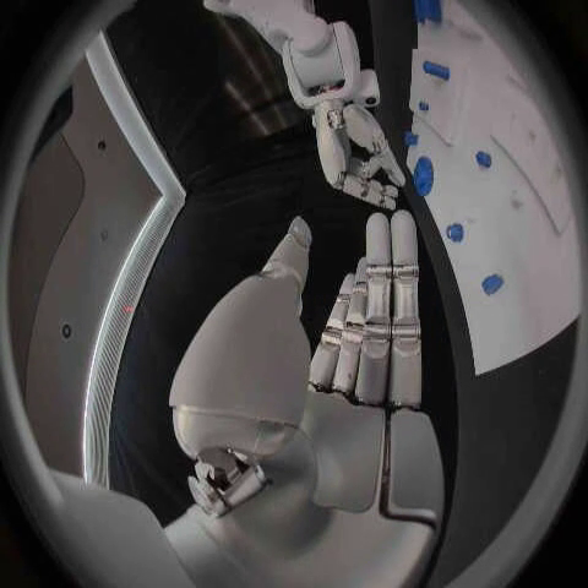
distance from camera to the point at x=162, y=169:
0.908 meters
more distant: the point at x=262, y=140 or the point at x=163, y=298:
The point at x=262, y=140
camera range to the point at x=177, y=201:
1.126 meters
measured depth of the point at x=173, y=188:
1.051 meters
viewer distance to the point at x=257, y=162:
1.200 meters
